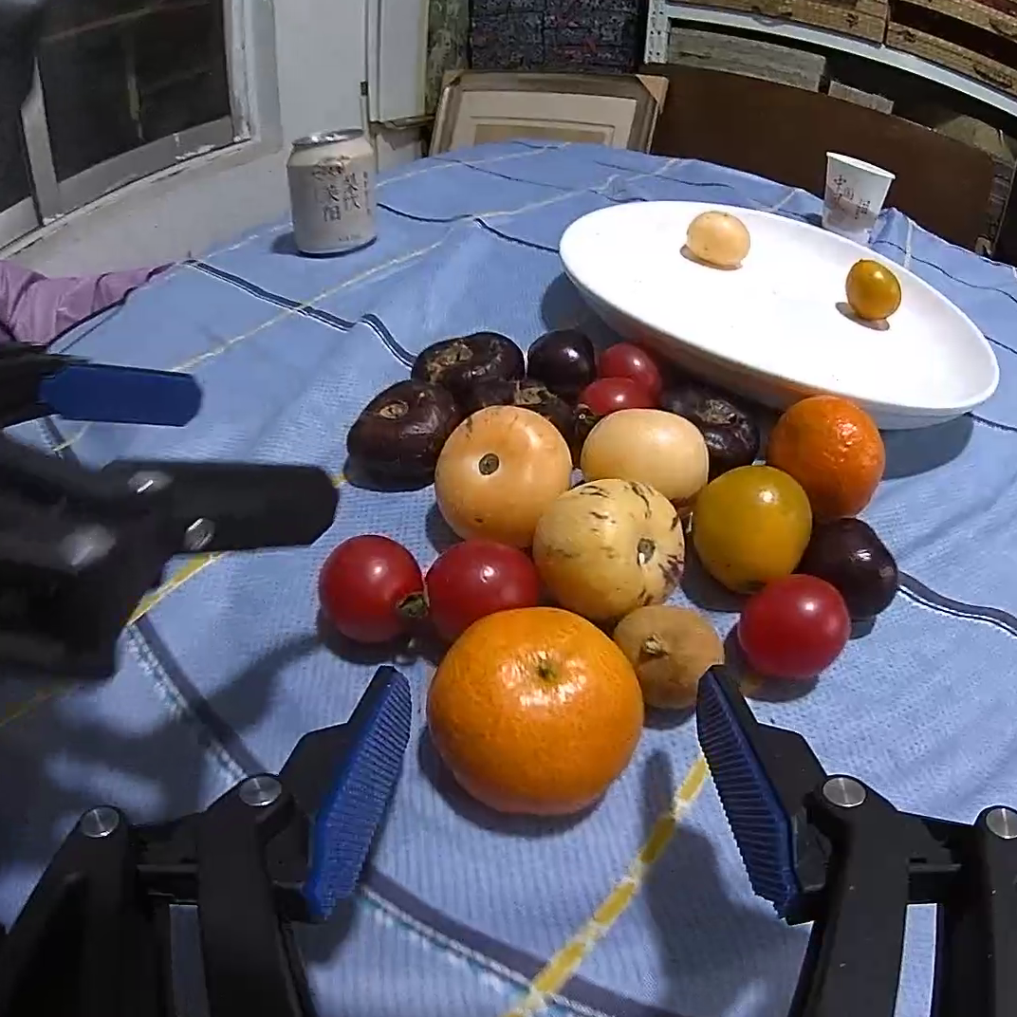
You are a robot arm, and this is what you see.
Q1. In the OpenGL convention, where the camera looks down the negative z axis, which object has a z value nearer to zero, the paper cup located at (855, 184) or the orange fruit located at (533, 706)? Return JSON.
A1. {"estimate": "the orange fruit"}

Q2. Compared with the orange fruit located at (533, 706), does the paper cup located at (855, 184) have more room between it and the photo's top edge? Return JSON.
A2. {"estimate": "no"}

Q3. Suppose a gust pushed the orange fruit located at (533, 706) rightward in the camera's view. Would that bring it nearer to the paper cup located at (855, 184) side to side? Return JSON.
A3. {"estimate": "yes"}

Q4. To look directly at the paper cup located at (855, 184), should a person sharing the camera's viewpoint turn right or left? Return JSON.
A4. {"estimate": "right"}

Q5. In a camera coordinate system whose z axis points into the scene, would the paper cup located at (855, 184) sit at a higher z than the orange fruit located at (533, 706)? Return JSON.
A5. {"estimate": "yes"}

